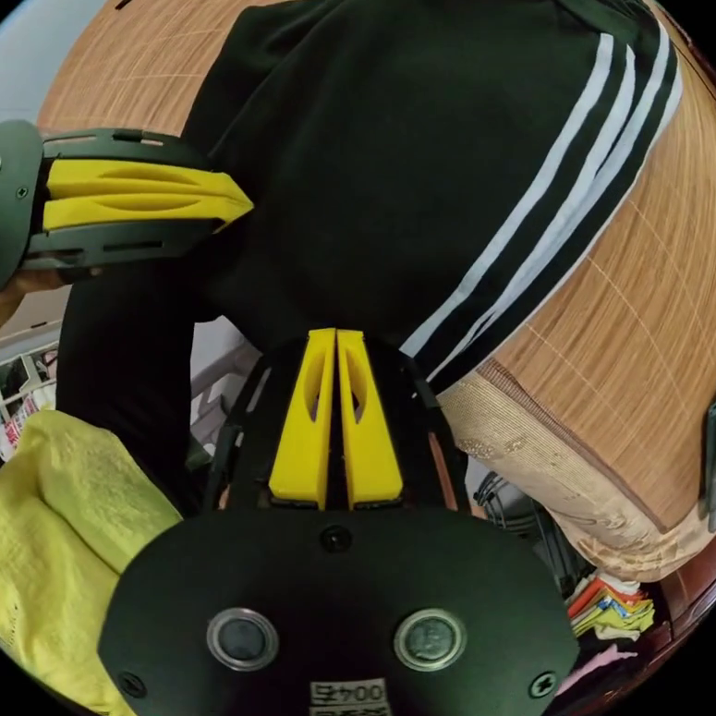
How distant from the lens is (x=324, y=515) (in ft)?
0.165

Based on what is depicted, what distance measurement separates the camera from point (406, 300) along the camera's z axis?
0.445 ft

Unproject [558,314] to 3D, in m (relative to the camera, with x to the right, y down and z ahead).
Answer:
(0.132, -0.026, 0.139)

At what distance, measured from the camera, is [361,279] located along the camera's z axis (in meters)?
0.134

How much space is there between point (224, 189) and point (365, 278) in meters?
0.093

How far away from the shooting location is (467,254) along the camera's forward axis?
11.9cm

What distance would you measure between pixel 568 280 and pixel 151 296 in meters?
0.369

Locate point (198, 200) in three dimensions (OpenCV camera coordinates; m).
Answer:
(-0.080, -0.078, 0.099)

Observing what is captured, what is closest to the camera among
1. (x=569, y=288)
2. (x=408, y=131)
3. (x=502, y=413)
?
(x=408, y=131)

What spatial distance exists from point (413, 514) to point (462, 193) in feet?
0.446

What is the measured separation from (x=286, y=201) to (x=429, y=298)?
0.097 metres

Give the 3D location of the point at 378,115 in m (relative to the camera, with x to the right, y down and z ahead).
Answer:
(0.013, -0.127, 0.099)

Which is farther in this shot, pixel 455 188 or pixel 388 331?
pixel 388 331

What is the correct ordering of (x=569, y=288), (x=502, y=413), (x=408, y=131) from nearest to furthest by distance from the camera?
(x=408, y=131) → (x=569, y=288) → (x=502, y=413)

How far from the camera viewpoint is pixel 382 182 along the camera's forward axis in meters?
0.114

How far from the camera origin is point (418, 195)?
113 millimetres

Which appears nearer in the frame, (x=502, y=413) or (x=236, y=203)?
(x=236, y=203)

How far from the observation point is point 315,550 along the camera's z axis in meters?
0.044

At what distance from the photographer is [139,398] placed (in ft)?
0.733

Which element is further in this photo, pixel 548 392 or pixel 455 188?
pixel 548 392

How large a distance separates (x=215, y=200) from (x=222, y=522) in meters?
0.143

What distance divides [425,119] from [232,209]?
0.117 meters

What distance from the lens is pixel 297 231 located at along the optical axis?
132mm
